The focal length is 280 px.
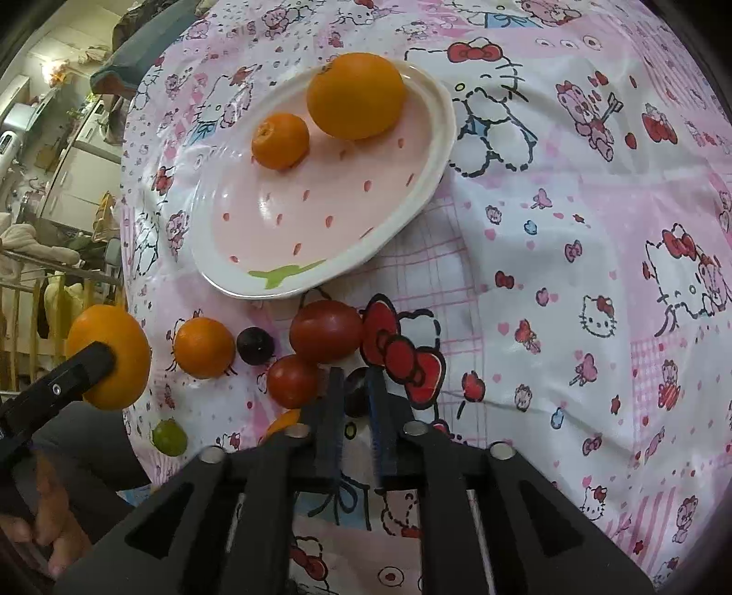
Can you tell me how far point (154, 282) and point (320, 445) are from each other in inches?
9.75

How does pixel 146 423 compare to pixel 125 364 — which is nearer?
pixel 125 364

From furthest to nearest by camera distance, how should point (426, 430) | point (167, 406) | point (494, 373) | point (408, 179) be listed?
point (167, 406)
point (408, 179)
point (494, 373)
point (426, 430)

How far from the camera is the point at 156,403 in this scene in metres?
0.203

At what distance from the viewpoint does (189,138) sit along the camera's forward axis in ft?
0.803

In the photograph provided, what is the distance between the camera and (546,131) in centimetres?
10.3

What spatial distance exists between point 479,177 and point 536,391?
0.335 ft

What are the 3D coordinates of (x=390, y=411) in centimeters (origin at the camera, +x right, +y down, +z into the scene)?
(1.3, 3.8, 9.4)

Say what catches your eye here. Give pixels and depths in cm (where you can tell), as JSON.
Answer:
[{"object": "mandarin", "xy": [205, 348], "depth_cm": 16.0}, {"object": "dark plum", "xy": [255, 346], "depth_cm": 16.2}, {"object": "dark round fruit", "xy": [357, 394], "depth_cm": 12.3}, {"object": "partly hidden orange fruit", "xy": [284, 421]}]

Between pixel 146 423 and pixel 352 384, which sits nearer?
pixel 352 384

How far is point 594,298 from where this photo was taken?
8.6 cm

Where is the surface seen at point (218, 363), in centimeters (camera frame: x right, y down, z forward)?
(-9.0, 3.9, 16.9)

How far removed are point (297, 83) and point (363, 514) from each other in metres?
0.304

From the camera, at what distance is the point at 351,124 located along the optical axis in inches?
5.56

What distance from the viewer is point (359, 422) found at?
13.3 cm

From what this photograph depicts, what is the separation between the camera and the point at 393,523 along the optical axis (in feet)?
0.349

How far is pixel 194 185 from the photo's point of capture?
224 millimetres

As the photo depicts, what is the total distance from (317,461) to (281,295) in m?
0.082
